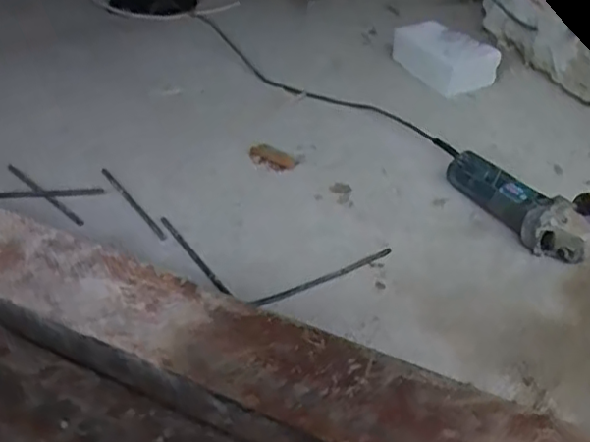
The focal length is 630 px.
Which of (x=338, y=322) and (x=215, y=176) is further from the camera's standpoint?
(x=215, y=176)

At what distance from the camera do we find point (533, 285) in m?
0.830

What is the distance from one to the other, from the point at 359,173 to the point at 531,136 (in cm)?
33.0

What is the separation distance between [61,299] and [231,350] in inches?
7.79

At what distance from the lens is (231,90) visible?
48.32 inches

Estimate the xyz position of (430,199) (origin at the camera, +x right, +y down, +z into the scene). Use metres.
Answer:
(0.210, -0.033, 0.979)

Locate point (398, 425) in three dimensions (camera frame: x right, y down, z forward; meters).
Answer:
(0.092, 0.183, 0.566)

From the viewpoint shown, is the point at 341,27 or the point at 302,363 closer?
the point at 302,363

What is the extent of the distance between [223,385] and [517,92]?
0.897m

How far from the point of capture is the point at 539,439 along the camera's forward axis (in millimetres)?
555

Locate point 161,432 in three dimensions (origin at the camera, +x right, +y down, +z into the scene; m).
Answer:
(-0.104, 0.165, 0.495)

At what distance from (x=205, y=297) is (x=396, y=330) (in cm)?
24.4

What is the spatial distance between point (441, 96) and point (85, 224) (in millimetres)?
691

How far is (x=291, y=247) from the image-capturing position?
0.863 metres

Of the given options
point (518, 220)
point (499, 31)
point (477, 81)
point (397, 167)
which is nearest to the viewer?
point (518, 220)

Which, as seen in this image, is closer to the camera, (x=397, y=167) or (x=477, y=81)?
(x=397, y=167)

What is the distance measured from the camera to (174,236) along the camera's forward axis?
88.4 centimetres

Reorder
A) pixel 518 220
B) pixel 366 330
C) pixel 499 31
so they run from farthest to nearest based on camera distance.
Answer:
1. pixel 499 31
2. pixel 518 220
3. pixel 366 330

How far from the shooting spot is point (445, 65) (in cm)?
118.5

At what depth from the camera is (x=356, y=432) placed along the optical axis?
1.834 feet

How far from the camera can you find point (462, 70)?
1.191 m

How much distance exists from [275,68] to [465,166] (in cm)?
49.5

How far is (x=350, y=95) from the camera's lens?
1230mm
